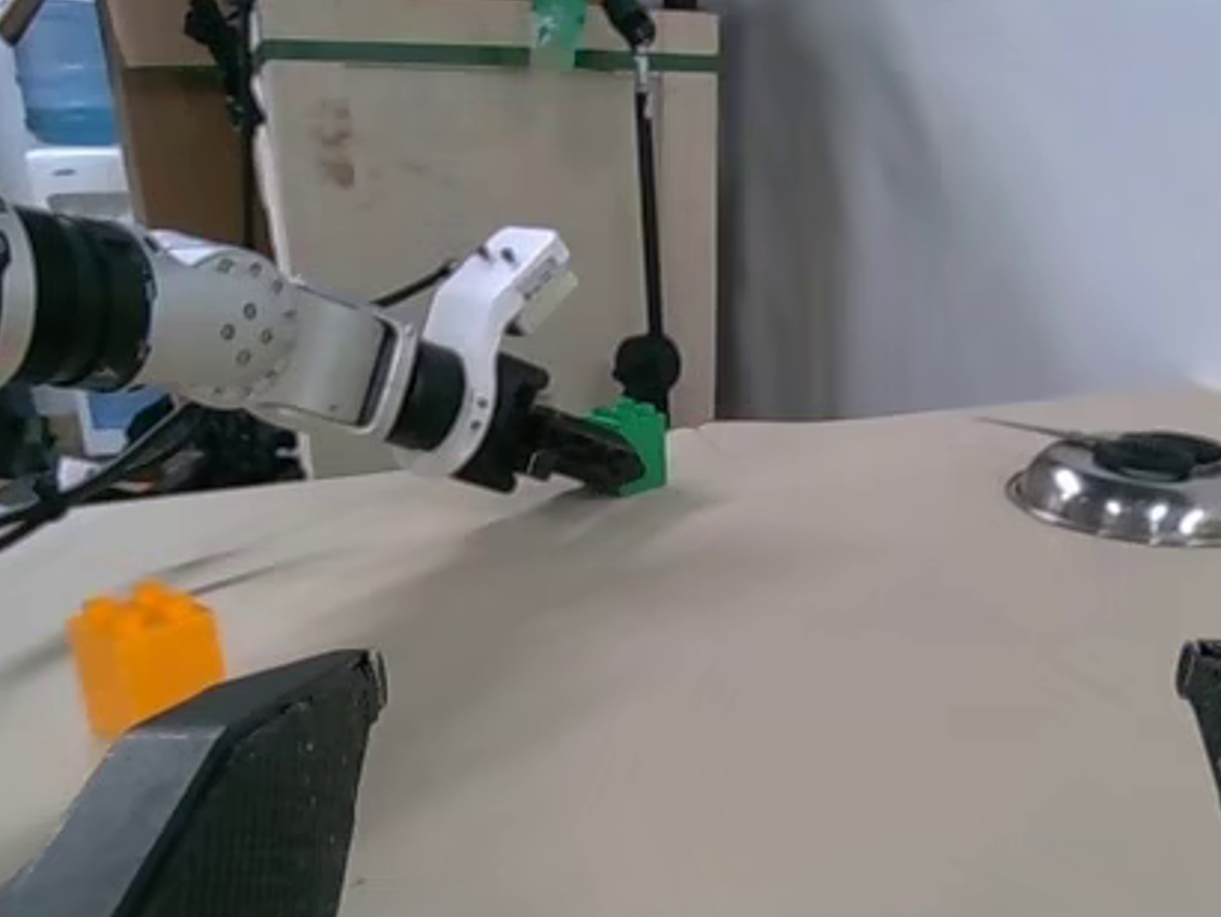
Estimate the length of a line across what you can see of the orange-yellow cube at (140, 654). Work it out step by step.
Physical size ≈ 4.4 cm
Edges: (80, 676), (214, 629)
Size in the image = sqrt((214 - 80)^2 + (676 - 629)^2) = 142 px
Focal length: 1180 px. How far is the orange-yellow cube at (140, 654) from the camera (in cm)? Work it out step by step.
Distance from the camera = focal length * physical size / size in the image = 1180 * 4.4 / 142 = 36.6 cm
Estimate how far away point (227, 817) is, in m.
0.073
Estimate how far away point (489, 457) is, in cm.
53.7
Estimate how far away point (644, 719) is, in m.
0.376
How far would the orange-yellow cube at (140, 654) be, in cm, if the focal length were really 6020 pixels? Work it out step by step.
Distance from the camera = focal length * physical size / size in the image = 6020 * 4.4 / 142 = 186.5 cm
